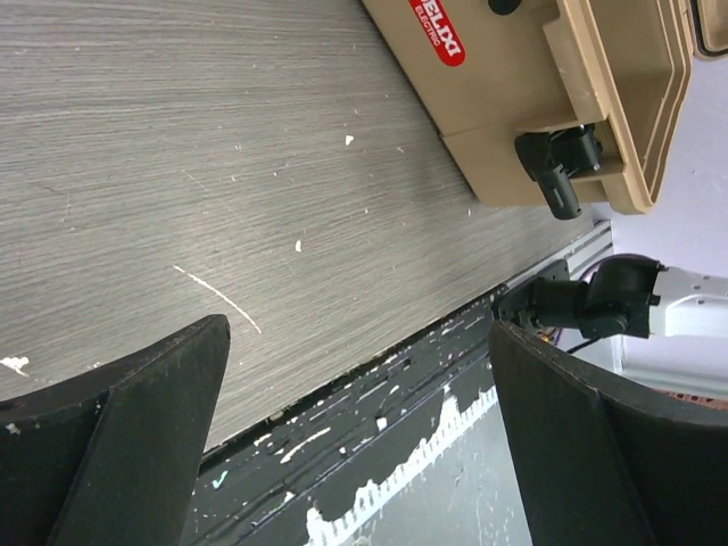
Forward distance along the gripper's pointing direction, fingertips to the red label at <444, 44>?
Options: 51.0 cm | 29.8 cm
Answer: 29.8 cm
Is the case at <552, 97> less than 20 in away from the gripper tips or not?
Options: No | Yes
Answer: Yes
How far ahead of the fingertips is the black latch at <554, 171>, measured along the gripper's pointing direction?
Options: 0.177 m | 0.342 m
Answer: 0.177 m
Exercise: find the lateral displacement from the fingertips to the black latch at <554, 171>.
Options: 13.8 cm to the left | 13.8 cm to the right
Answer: 13.8 cm to the right
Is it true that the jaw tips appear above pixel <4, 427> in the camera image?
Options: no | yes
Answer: yes
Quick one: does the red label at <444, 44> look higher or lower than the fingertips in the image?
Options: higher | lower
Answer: higher
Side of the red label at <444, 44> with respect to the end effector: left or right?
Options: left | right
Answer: right
